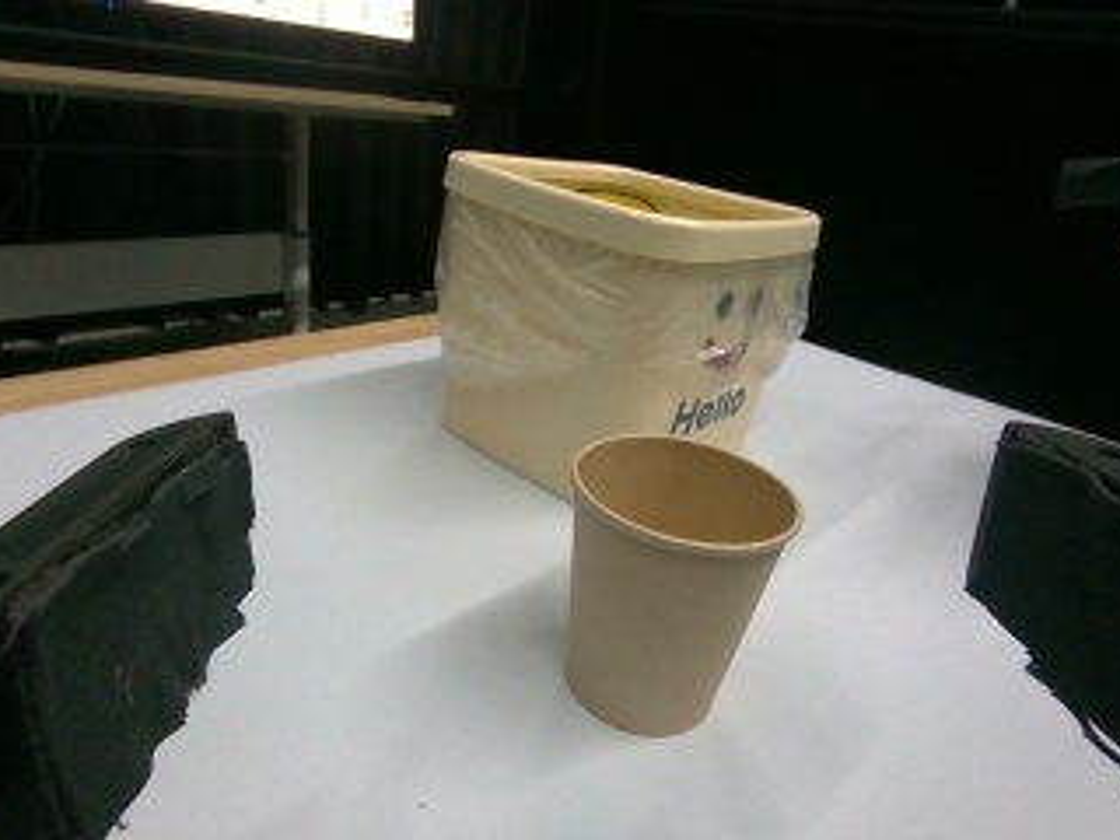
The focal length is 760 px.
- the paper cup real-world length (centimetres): 10
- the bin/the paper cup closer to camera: paper cup
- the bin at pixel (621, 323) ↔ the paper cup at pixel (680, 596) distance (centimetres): 15
